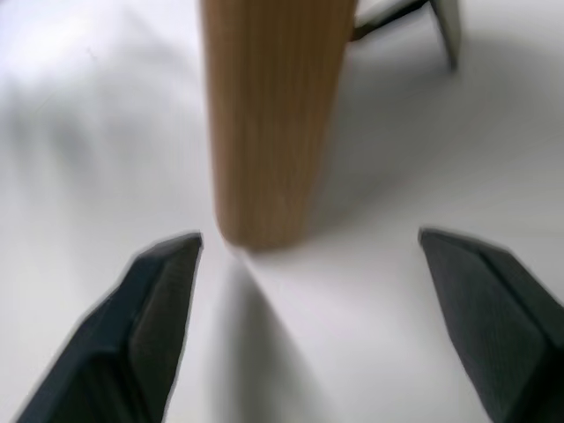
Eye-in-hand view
Does the spot at pixel (x=299, y=381) appear closer to the camera than the spot at pixel (x=525, y=288) in this picture? Return a boolean. Answer: false
From the camera's point of view, is the spot at pixel (x=240, y=271) or the spot at pixel (x=184, y=253) farther away? Answer: the spot at pixel (x=240, y=271)
Is the spot at pixel (x=306, y=265) farther from the camera than the spot at pixel (x=326, y=390), or is it the other way around? Answer: the spot at pixel (x=306, y=265)
How far away from the viewer does the spot at pixel (x=270, y=252) sit? Answer: around 11.6 centimetres
